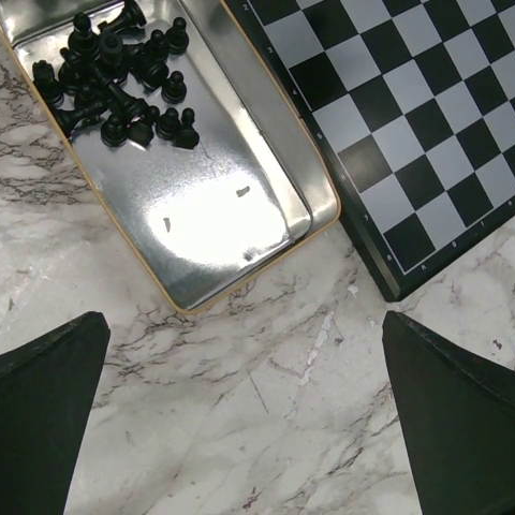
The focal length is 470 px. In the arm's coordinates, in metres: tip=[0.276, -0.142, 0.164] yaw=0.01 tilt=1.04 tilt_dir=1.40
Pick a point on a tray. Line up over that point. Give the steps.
Tray: at (216, 206)
Where the gripper would land: (182, 324)
Error right in the picture ≈ 0.019 m
Error up in the picture ≈ 0.077 m
Picture right, in the arm's axes = (cos(yaw), sin(yaw)) = (cos(0.01), sin(0.01)) = (1.000, 0.010)
Picture up, in the arm's axes = (-sin(yaw), cos(yaw)) = (-0.010, 1.000)
Move = error right × picture right + error up × picture up = 0.019 × (1.000, 0.010) + 0.077 × (-0.010, 1.000) = (0.018, 0.077) m
Goal = tip + move = (0.276, -0.142) + (0.018, 0.077) = (0.294, -0.065) m
Length of the move = √(0.018² + 0.077²) = 0.079 m
Lined up already (within 0.02 m)? 0.079 ≥ 0.02, so no
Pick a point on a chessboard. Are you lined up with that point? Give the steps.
Chessboard: at (446, 91)
Where the gripper would land: (182, 324)
Error right in the picture ≈ 0.189 m
Error up in the picture ≈ 0.174 m
Picture right, in the arm's axes = (cos(yaw), sin(yaw)) = (cos(0.01), sin(0.01)) = (1.000, 0.010)
Picture up, in the arm's axes = (-sin(yaw), cos(yaw)) = (-0.010, 1.000)
Move = error right × picture right + error up × picture up = 0.189 × (1.000, 0.010) + 0.174 × (-0.010, 1.000) = (0.187, 0.176) m
Goal = tip + move = (0.276, -0.142) + (0.187, 0.176) = (0.463, 0.034) m
Length of the move = √(0.187² + 0.176²) = 0.257 m
Lined up (within 0.02 m)? 0.257 ≥ 0.02, so no
